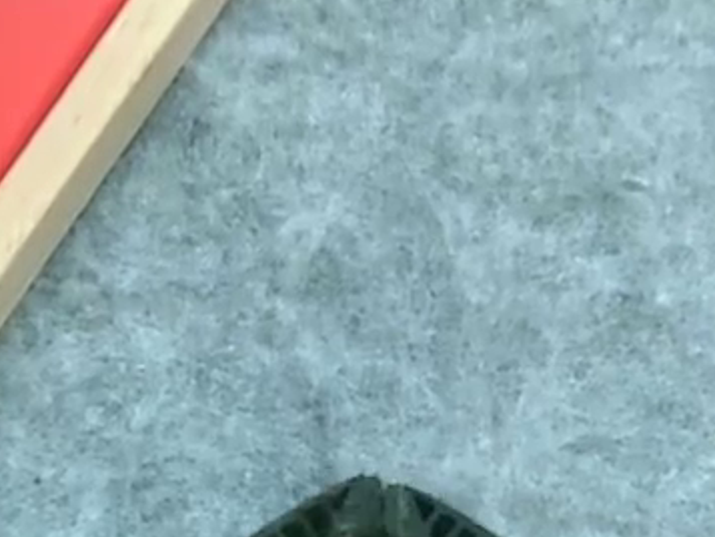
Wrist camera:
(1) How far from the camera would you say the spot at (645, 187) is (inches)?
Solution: 5.6 inches.
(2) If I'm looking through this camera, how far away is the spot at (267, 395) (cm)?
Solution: 14.7 centimetres.
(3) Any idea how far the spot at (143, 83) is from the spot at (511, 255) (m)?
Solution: 0.065 metres.
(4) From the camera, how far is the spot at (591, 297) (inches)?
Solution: 5.5 inches.
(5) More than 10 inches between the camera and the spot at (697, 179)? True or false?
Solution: False.
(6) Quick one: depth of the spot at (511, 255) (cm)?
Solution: 14.4 centimetres.
